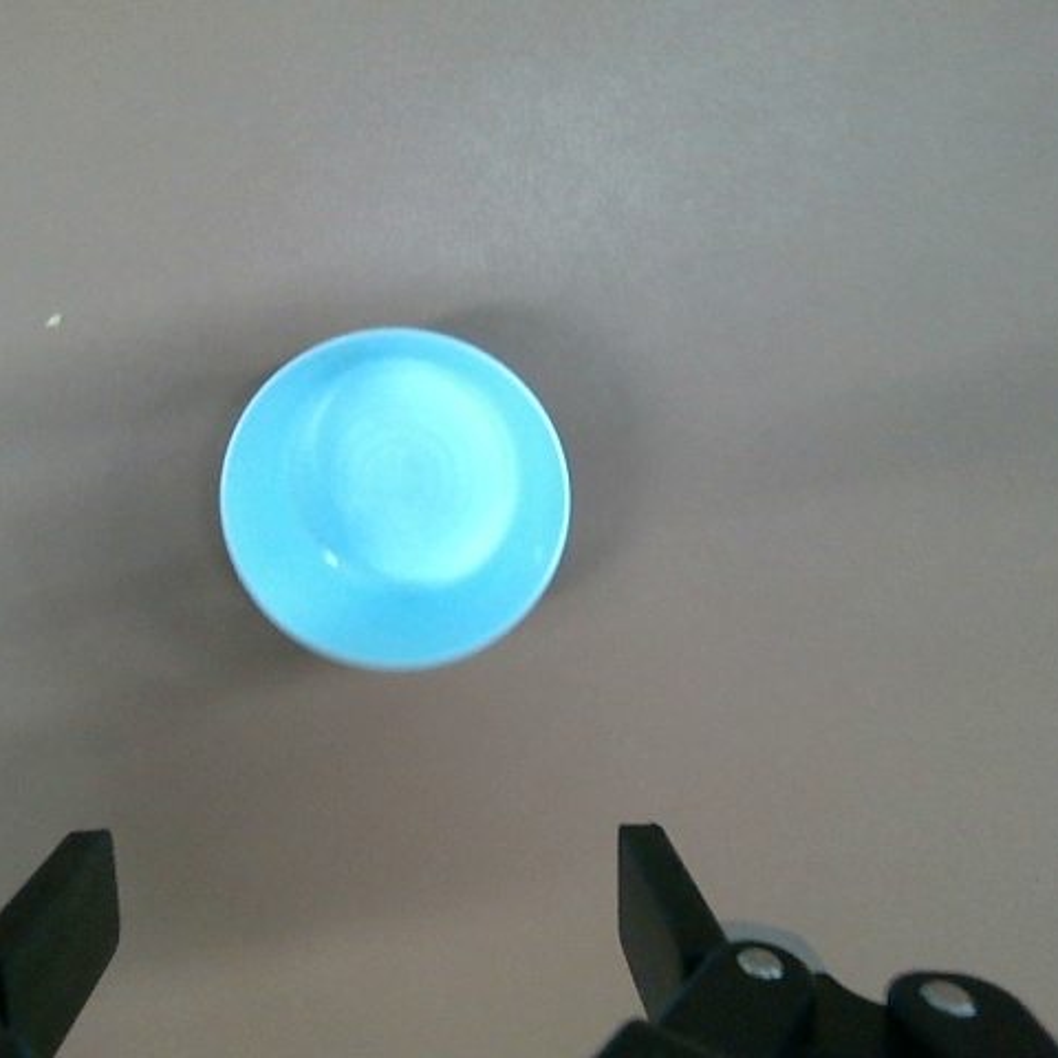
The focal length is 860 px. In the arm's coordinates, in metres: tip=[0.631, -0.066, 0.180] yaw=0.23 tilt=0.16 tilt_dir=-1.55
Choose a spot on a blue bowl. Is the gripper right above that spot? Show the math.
Blue bowl: pixel (395, 497)
Where the gripper would land: (407, 555)
Error right in the image: about -0.004 m
Error up in the image: about 0.023 m
Image right, in the arm's axes = (cos(yaw), sin(yaw)) = (cos(0.23), sin(0.23)) = (0.974, 0.228)
Image up, in the arm's axes = (-sin(yaw), cos(yaw)) = (-0.228, 0.974)
Move = error right * image right + error up * image up = -0.004 * (0.974, 0.228) + 0.023 * (-0.228, 0.974) = (-0.009, 0.021) m
Target = tip + move = (0.631, -0.066) + (-0.009, 0.021) = (0.622, -0.045) m
Length of the move = sqrt((-0.009)^2 + 0.021^2) = 0.023 m
Lined up (within 0.02 m)? 0.023 >= 0.02, so no
